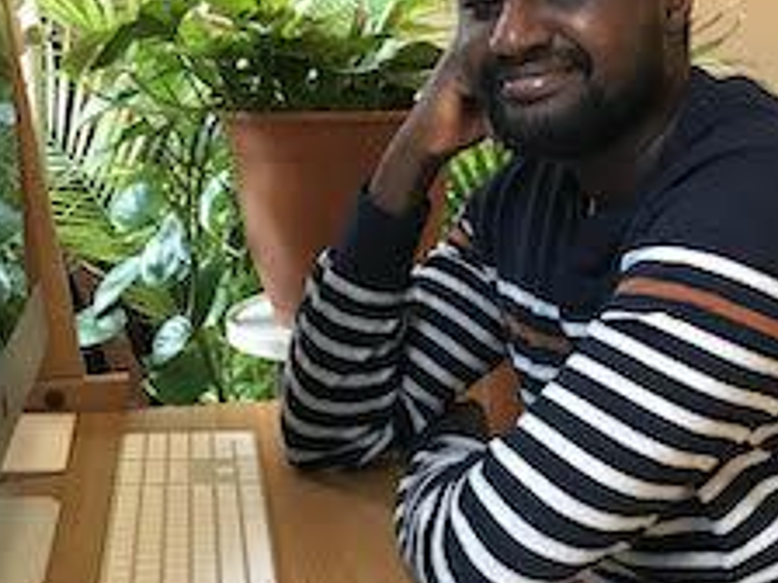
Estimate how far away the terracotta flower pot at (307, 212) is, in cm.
175.6
